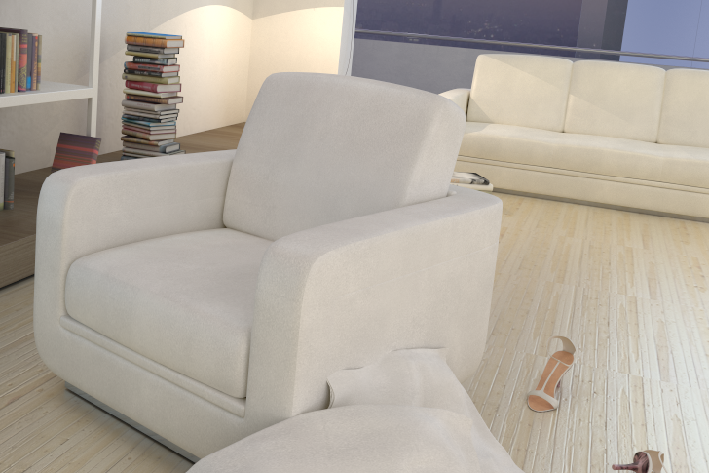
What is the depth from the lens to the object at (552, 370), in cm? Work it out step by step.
Edges: (564, 336), (539, 411)
Actual span parallel to the image plane ≈ 22.5 cm
Span in pixels = √((564 − 539)² + (411 − 336)²) = 79 px
Focal length ≈ 860 px
Depth = focal length × actual span / span in pixels = 860 × 22.5 / 79 = 244.9 cm
